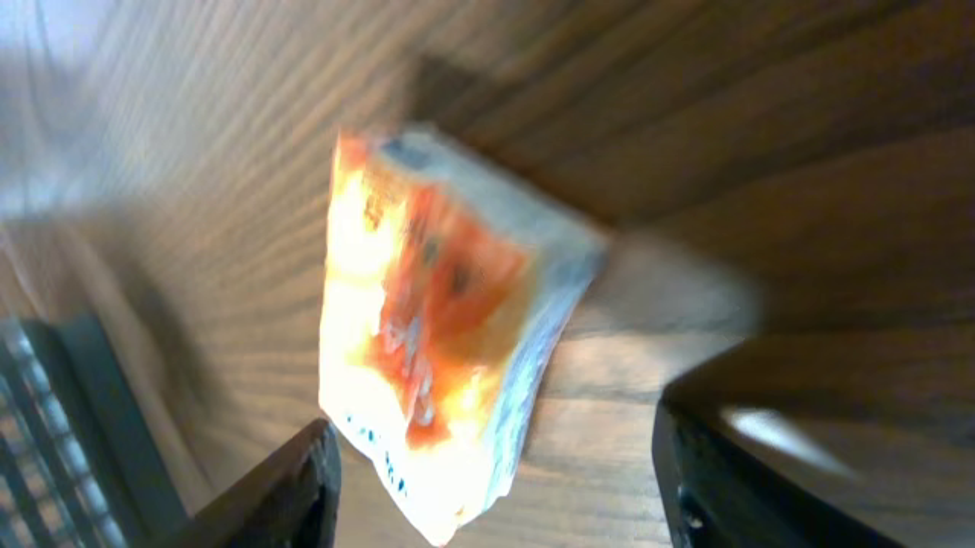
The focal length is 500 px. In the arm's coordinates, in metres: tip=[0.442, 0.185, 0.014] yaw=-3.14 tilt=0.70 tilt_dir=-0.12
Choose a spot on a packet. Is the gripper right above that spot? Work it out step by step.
Packet: at (462, 261)
Spot straight below the gripper: (482, 453)
Gap right in the picture ≈ 0.001 m
Gap up in the picture ≈ 0.040 m
Picture right, in the arm's axes = (cos(yaw), sin(yaw)) = (cos(-3.14), sin(-3.14)) = (-1.000, -0.002)
Picture up, in the arm's axes = (-sin(yaw), cos(yaw)) = (0.002, -1.000)
Move = gap right * picture right + gap up * picture up = 0.001 * (-1.000, -0.002) + 0.040 * (0.002, -1.000) = (-0.001, -0.040) m
Target = tip + move = (0.442, 0.185) + (-0.001, -0.040) = (0.441, 0.145) m
Length of the move = sqrt((-0.001)^2 + (-0.040)^2) = 0.040 m
Lined up (within 0.02 m)? 0.040 >= 0.02, so no
